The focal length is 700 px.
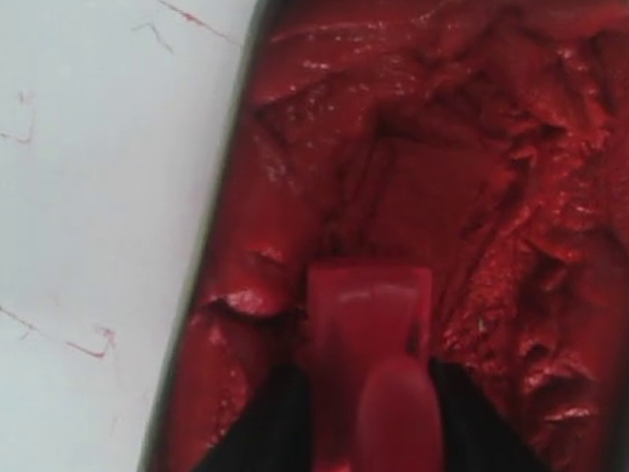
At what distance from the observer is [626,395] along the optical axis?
12.1 centimetres

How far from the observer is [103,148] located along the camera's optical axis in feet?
0.431

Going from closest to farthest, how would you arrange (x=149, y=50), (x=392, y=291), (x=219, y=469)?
(x=219, y=469) → (x=392, y=291) → (x=149, y=50)

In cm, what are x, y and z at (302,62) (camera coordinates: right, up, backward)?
(-0.2, 2.9, -11.7)

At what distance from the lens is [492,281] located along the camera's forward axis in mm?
120

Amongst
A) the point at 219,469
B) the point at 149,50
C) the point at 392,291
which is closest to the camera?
the point at 219,469

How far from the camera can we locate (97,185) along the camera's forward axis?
0.132 metres

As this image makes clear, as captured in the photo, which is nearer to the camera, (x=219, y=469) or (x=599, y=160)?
(x=219, y=469)

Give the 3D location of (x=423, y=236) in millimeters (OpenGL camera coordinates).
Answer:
(19, 0, -119)

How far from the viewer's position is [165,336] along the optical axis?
134 mm

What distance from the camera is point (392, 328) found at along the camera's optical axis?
0.108 meters

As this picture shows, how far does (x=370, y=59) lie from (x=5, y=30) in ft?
0.218

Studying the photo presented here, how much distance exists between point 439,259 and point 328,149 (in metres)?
0.027

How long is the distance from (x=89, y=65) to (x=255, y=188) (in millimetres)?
40

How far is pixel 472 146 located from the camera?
0.118 m

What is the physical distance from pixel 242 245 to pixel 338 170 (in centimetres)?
2.0

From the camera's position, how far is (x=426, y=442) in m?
0.093

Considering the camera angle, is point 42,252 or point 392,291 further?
point 42,252

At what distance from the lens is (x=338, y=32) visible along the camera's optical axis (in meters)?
0.115

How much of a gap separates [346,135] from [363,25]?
18 mm

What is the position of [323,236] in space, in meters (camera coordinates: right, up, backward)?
(0.002, 0.000, -0.118)

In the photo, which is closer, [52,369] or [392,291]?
[392,291]
